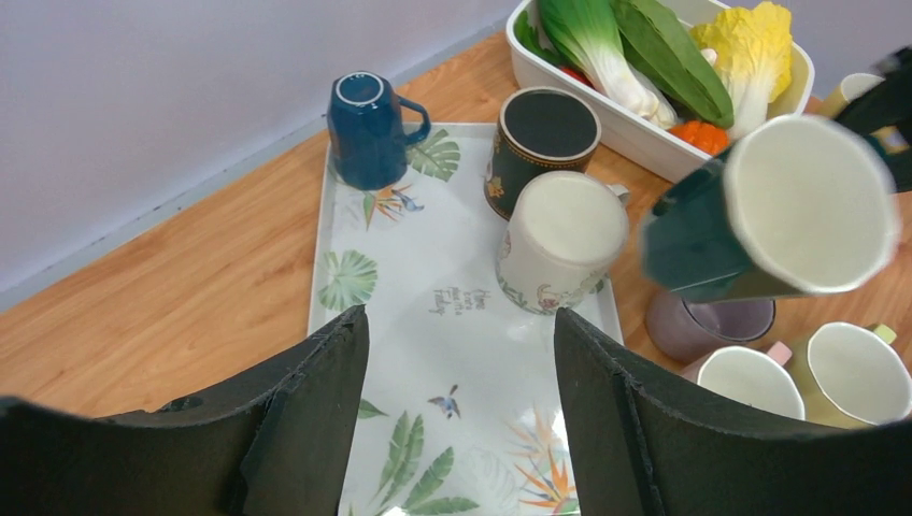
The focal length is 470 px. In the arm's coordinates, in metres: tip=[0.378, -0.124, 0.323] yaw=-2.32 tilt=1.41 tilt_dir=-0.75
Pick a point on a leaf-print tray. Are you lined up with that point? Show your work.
Leaf-print tray: pixel (460, 440)
Where the gripper would land if lowered vertically: (447, 450)
Offset right in the image ≈ 0.012 m
Offset up in the image ≈ 0.009 m
Image right, in the arm's axes = (cos(yaw), sin(yaw)) = (cos(-2.32), sin(-2.32)) = (-0.681, -0.732)
Image up, in the arm's axes = (-sin(yaw), cos(yaw)) = (0.732, -0.681)
Move = offset right · image right + offset up · image up = 0.012 · (-0.681, -0.732) + 0.009 · (0.732, -0.681) = (-0.002, -0.015) m
New position = tip + move = (0.378, -0.124) + (-0.002, -0.015) = (0.376, -0.139) m
Distance to move = √((-0.002)² + (-0.015)²) = 0.015 m
Lined up (within 0.02 m)? 0.015 < 0.02, so yes
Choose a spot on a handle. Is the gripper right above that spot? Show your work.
Handle: pixel (419, 134)
Where the gripper would land if lowered vertically: (447, 450)
Offset right in the image ≈ -0.042 m
Offset up in the image ≈ 0.352 m
Image right, in the arm's axes = (cos(yaw), sin(yaw)) = (cos(-2.32), sin(-2.32)) = (-0.681, -0.732)
Image up, in the arm's axes = (-sin(yaw), cos(yaw)) = (0.732, -0.681)
Move = offset right · image right + offset up · image up = -0.042 · (-0.681, -0.732) + 0.352 · (0.732, -0.681) = (0.286, -0.209) m
New position = tip + move = (0.378, -0.124) + (0.286, -0.209) = (0.664, -0.333) m
Distance to move = √(0.286² + (-0.209)²) = 0.354 m
Lined up (within 0.02 m)? 0.354 ≥ 0.02, so no
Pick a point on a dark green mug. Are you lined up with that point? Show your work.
Dark green mug: pixel (549, 128)
Where the gripper would land if lowered vertically: (447, 450)
Offset right in the image ≈ 0.090 m
Offset up in the image ≈ 0.279 m
Image right, in the arm's axes = (cos(yaw), sin(yaw)) = (cos(-2.32), sin(-2.32)) = (-0.681, -0.732)
Image up, in the arm's axes = (-sin(yaw), cos(yaw)) = (0.732, -0.681)
Move = offset right · image right + offset up · image up = 0.090 · (-0.681, -0.732) + 0.279 · (0.732, -0.681) = (0.143, -0.256) m
New position = tip + move = (0.378, -0.124) + (0.143, -0.256) = (0.521, -0.380) m
Distance to move = √(0.143² + (-0.256)²) = 0.293 m
Lined up (within 0.02 m)? 0.293 ≥ 0.02, so no
